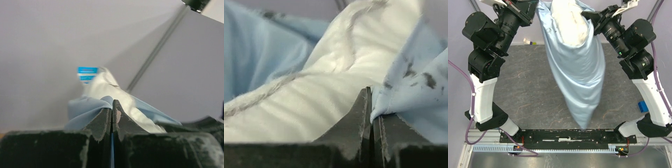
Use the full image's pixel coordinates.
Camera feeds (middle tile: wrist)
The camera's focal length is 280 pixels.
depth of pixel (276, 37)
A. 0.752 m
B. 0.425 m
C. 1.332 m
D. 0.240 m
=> D
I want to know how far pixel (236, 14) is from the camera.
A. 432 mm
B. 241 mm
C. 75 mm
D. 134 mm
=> B
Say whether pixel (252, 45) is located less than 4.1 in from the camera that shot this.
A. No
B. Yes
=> A
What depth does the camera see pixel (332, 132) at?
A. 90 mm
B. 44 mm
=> A
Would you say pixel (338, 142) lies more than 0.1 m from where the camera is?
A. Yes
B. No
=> B
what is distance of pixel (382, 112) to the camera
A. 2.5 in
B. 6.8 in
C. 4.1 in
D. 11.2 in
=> C
